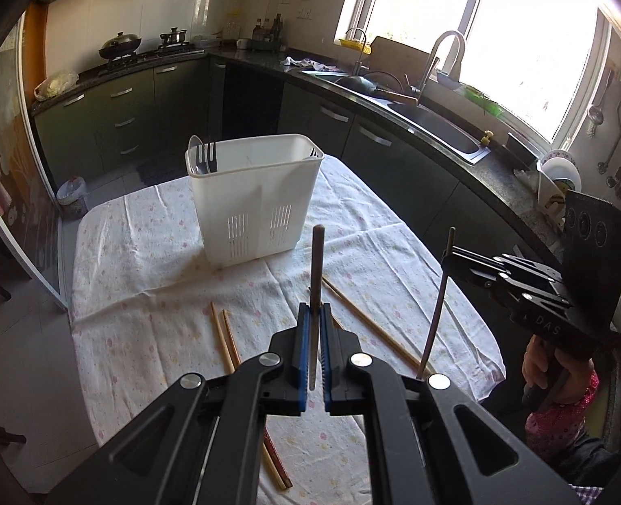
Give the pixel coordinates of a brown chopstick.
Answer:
(316, 268)

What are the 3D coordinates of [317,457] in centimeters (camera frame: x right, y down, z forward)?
(0.7, 22.3, 20.4)

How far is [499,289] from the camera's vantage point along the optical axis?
13.8 centimetres

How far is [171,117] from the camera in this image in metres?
1.397

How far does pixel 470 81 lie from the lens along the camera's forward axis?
0.847 m

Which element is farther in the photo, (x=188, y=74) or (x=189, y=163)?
(x=188, y=74)

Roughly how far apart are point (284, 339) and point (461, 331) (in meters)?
0.363

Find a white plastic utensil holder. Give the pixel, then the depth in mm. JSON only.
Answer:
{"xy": [254, 195], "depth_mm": 256}

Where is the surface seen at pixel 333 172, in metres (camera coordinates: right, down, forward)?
(0.050, -0.176, 0.534)

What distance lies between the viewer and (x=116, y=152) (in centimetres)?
125.3

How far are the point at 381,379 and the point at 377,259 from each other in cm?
33.8

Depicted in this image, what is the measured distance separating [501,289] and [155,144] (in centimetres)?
201.2

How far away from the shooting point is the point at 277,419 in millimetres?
227

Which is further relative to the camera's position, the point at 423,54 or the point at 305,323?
the point at 423,54

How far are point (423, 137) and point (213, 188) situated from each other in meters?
0.641

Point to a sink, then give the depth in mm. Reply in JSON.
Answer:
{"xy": [437, 126], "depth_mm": 894}

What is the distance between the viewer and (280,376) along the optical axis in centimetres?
7.9

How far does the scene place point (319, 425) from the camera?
9.03 inches

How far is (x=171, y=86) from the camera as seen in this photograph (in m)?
1.214

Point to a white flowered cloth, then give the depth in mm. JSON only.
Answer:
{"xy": [153, 248], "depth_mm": 327}

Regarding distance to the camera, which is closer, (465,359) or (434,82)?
(465,359)
